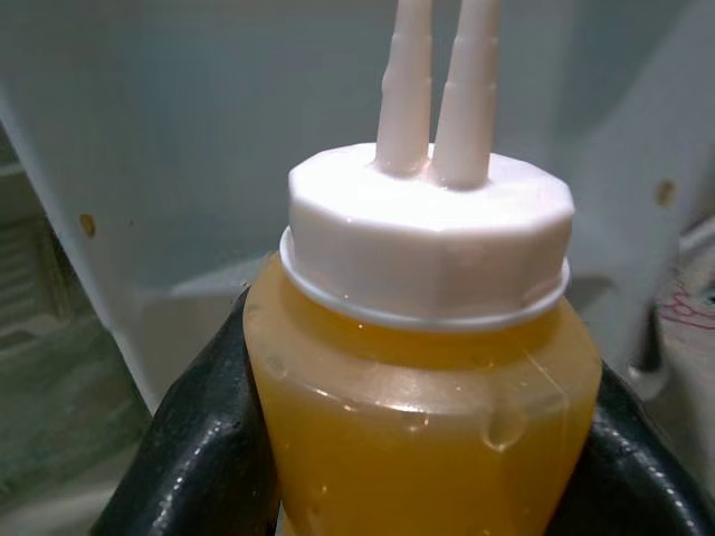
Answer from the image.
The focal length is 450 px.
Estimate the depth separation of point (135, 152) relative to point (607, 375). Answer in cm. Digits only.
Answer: 20.9
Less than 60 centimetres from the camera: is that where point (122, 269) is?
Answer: Yes.
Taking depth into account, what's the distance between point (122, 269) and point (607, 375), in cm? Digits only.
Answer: 26.9
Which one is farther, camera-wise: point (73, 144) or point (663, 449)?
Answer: point (73, 144)
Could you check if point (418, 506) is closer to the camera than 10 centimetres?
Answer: Yes.
